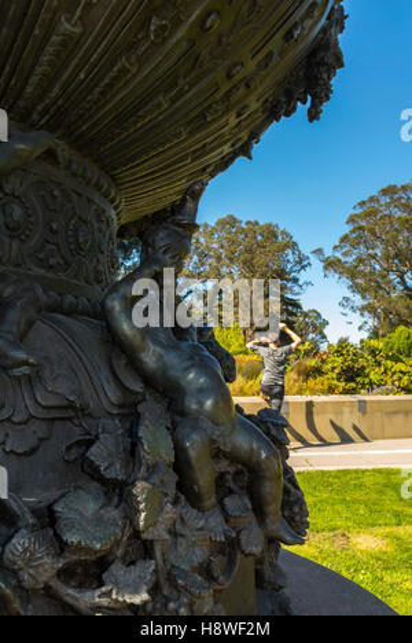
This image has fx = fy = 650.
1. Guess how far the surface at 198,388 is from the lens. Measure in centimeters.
About 173.3 centimeters.
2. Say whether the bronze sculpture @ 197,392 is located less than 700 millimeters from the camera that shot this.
No.
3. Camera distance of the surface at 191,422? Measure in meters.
About 1.712 meters.
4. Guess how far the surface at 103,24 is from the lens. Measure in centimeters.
About 164.2 centimeters.
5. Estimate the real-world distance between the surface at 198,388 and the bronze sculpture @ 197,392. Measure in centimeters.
About 1.2 centimeters.
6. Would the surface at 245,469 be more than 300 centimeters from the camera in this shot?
No.
